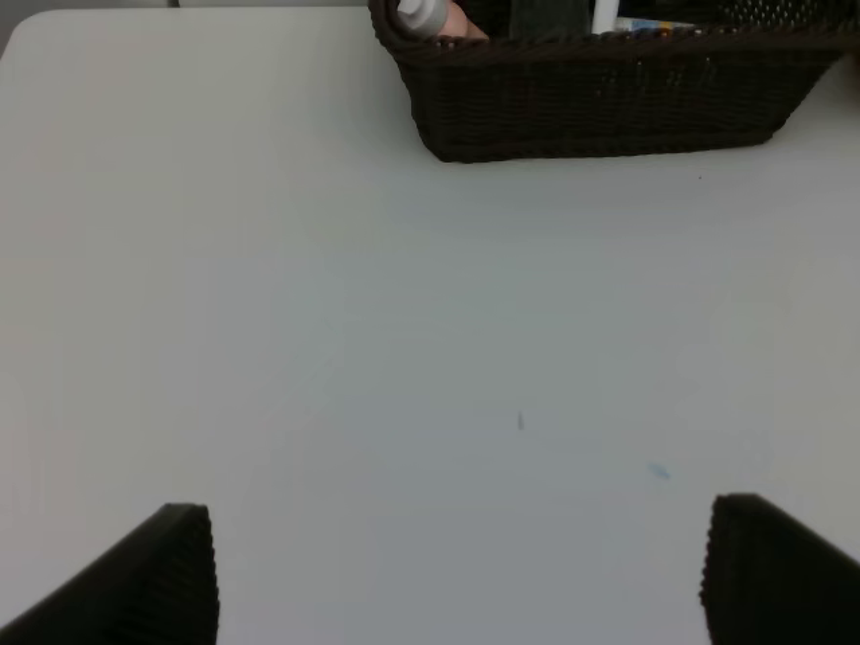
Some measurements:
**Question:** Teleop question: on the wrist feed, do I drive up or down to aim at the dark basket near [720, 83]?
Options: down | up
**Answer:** up

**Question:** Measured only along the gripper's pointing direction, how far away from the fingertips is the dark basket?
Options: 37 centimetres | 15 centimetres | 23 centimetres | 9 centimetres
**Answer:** 37 centimetres

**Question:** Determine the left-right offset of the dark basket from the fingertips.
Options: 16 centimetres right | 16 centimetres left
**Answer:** 16 centimetres right

